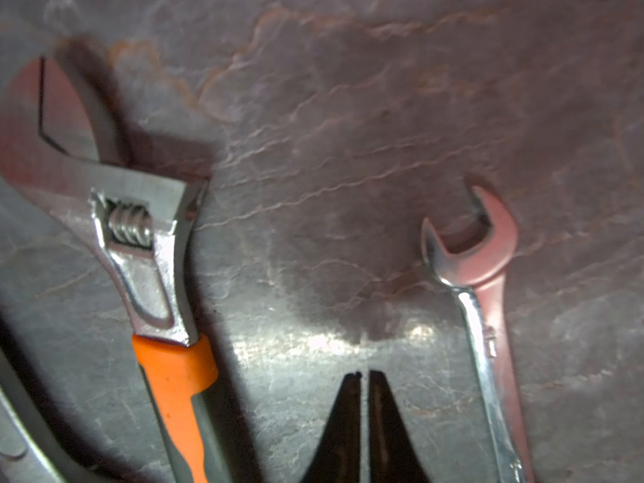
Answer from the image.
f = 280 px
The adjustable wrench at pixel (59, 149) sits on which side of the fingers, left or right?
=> Left
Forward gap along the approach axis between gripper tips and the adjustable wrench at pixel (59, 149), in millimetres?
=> 21 millimetres
